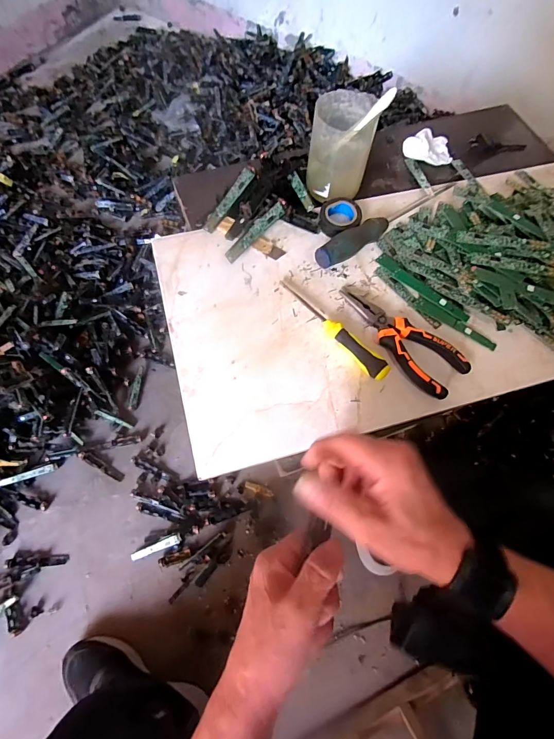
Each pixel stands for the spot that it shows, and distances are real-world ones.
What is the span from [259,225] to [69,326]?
1.845 feet

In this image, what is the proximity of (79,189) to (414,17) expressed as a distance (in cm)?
100.2

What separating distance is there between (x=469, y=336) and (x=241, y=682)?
380 millimetres

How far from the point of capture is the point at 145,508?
2.368ft

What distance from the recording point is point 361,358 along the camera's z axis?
382 mm

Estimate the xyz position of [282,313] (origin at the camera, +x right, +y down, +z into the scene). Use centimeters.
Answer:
(0.6, -6.4, 41.3)

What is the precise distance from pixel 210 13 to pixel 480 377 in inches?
57.83

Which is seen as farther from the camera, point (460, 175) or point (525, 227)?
point (460, 175)

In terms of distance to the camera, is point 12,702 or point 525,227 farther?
point 12,702

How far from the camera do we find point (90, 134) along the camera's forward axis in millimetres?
1054

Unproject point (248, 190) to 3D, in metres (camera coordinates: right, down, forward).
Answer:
(-0.036, -0.223, 0.457)

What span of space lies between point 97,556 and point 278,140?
1108 mm

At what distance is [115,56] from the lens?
1.165 meters

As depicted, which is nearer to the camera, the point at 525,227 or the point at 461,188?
the point at 525,227

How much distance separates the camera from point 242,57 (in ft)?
3.779

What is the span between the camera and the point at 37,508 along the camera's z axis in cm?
70.6

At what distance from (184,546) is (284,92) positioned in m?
1.247

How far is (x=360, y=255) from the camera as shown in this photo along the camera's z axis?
448 millimetres

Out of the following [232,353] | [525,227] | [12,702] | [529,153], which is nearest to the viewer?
[232,353]

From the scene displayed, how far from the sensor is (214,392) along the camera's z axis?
371 millimetres

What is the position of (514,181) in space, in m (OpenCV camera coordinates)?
(0.323, -0.256, 0.498)

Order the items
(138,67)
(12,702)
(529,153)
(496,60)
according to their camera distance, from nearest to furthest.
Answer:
(529,153), (12,702), (496,60), (138,67)

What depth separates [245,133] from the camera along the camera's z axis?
3.582 feet
